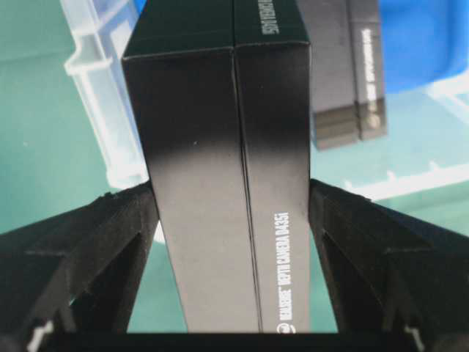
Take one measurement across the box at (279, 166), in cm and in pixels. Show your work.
True span ≈ 1.9 cm
Edge pixels: (245, 166), (308, 166)
Span in pixels = 308 - 245 = 63 px
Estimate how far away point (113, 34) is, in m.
0.291
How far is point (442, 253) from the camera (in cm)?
9.1
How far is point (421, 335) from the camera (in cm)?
8.3
